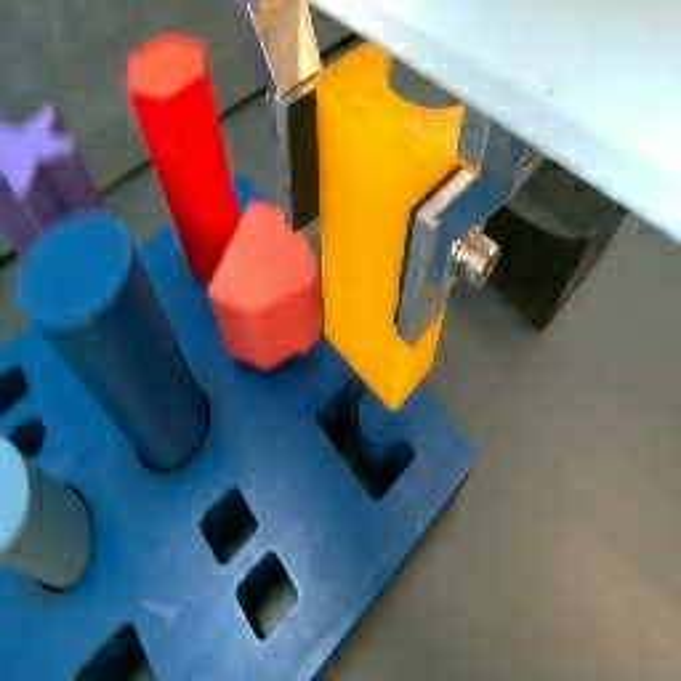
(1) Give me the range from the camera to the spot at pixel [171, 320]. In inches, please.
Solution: About 10.3in from the camera.
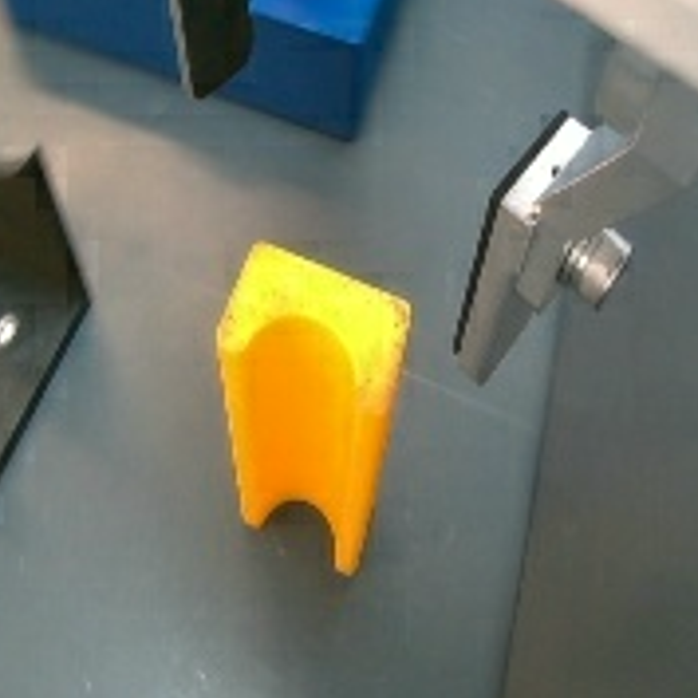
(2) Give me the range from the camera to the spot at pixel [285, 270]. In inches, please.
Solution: About 6.8in from the camera.
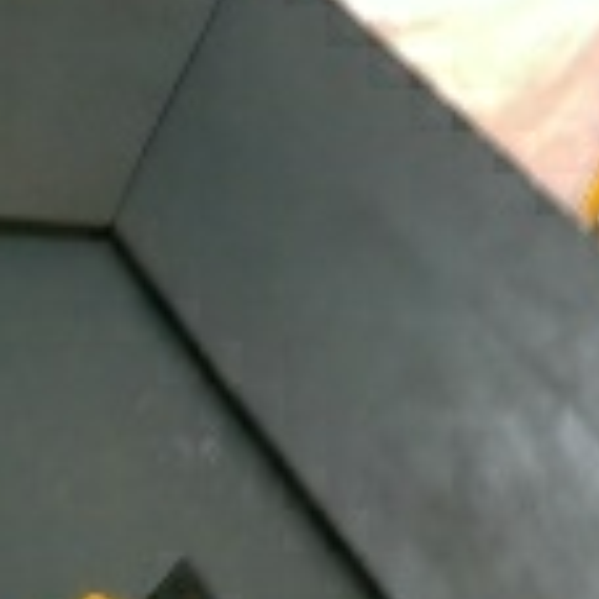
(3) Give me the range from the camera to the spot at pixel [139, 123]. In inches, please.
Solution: About 20.5in from the camera.
